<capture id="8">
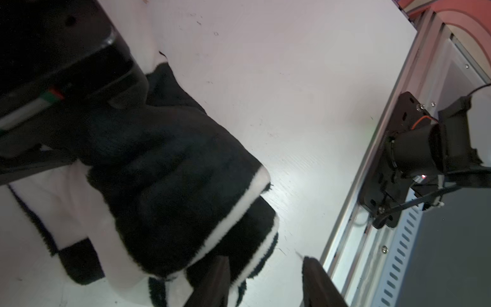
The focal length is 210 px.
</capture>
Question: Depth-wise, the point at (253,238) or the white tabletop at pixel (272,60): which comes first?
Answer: Closer: the point at (253,238)

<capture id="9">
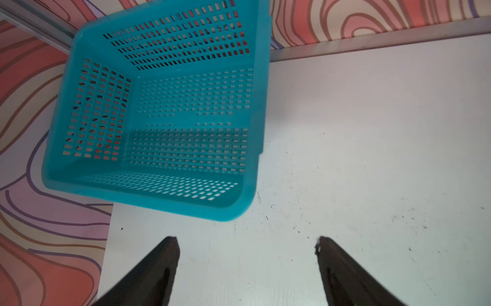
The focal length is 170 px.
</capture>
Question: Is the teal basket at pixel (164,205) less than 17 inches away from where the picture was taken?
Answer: yes

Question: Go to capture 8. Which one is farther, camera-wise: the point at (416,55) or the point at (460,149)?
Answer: Looks like the point at (416,55).

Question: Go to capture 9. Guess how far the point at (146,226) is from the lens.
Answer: Roughly 12.3 inches.

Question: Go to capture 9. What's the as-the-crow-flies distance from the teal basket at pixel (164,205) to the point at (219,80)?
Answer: My estimate is 8.5 inches.

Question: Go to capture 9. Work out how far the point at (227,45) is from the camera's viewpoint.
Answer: Approximately 11.0 inches.

